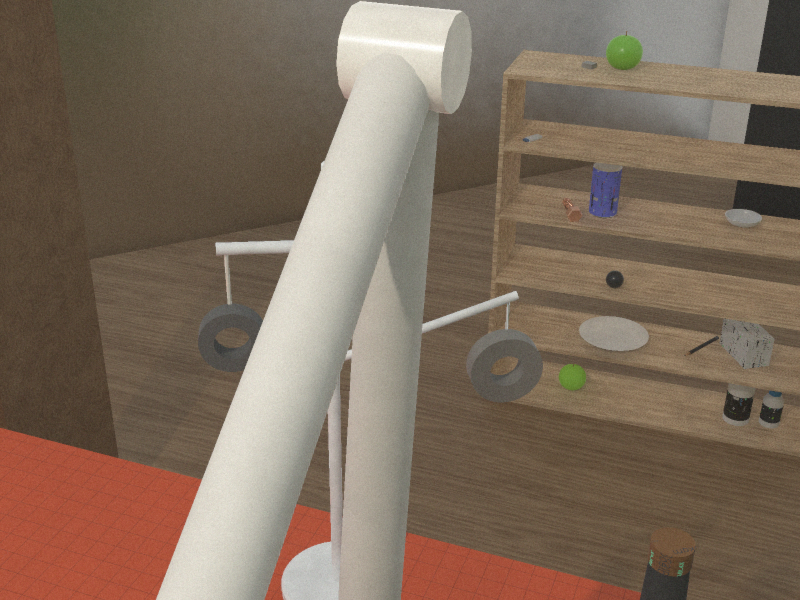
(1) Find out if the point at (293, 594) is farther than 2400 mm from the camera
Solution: nope
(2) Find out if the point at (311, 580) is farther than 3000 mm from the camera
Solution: nope
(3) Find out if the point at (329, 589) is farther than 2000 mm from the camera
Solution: nope
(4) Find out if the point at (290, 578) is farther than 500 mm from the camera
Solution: yep
